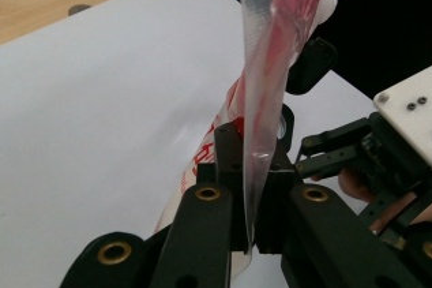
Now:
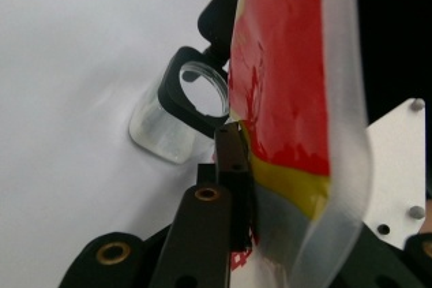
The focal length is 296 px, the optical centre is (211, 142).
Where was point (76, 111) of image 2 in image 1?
[163, 146]
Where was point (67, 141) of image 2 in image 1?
[158, 170]
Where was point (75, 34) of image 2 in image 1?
[157, 87]
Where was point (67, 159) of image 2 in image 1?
[159, 183]
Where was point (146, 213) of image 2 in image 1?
hidden
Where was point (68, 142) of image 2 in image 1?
[159, 171]
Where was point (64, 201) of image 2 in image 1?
[160, 216]
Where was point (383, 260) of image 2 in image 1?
on the gripper
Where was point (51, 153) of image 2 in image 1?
[147, 180]
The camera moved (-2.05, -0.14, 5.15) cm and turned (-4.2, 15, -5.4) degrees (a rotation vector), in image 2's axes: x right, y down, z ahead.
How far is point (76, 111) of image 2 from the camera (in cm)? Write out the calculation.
Same point in image 1: (163, 146)
Lens distortion: small
Without the rotation = (163, 146) rotated by (4.2, -15, 5.4) degrees = (79, 115)
Disparity in y = 115 - 111 = 4 px, too small to triangulate
Depth ≈ 26.5 cm
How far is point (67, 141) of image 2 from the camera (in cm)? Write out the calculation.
Same point in image 1: (158, 170)
Lens distortion: small
Without the rotation = (158, 170) rotated by (4.2, -15, 5.4) degrees = (71, 140)
Disparity in x = 71 - 67 = 4 px, too small to triangulate
Depth ≈ 24.9 cm
